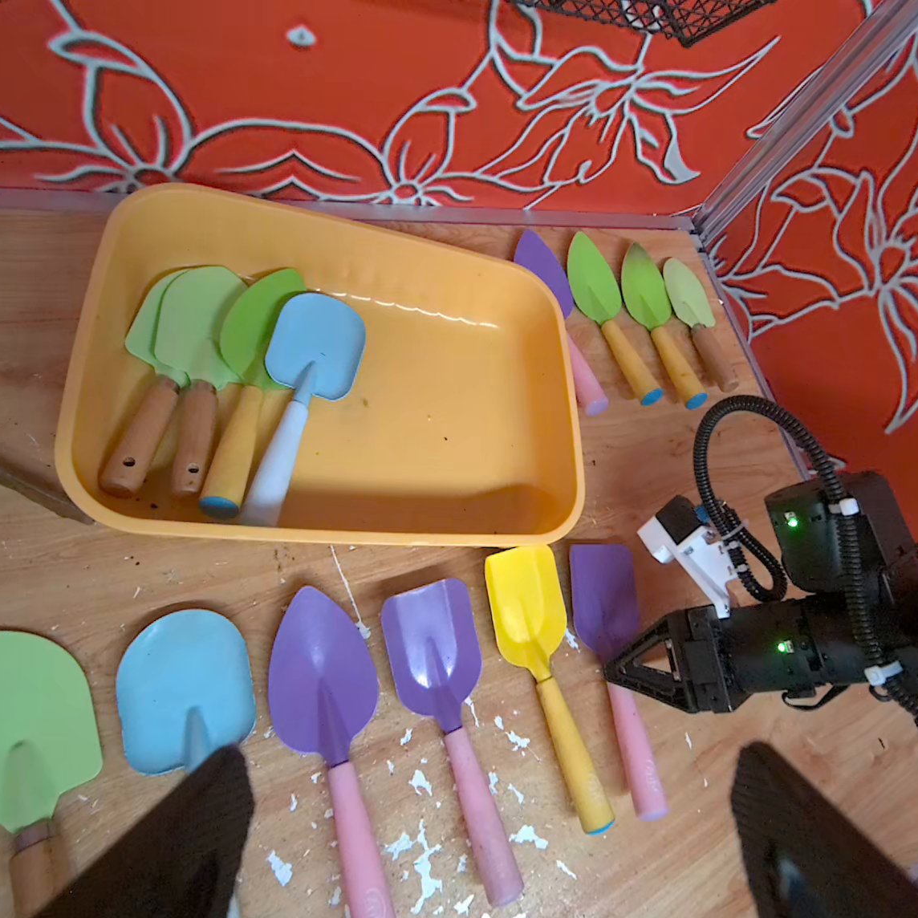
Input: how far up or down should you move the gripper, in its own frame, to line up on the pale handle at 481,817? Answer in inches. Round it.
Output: 11 inches down
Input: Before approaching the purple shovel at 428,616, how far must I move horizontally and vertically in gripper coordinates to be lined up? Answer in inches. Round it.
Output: 2 inches to the left, 8 inches down
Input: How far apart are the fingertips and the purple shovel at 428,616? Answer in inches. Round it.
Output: 13 inches
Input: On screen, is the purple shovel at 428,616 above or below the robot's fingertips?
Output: Above
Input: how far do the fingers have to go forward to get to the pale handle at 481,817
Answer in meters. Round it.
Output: 0.17 meters
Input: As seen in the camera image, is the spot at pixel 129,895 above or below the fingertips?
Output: Below
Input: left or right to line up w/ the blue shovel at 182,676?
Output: Left
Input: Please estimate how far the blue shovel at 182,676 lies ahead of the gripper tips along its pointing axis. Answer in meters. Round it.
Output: 0.19 meters
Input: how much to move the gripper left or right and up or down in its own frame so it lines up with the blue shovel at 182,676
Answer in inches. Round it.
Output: 8 inches to the left, 7 inches down
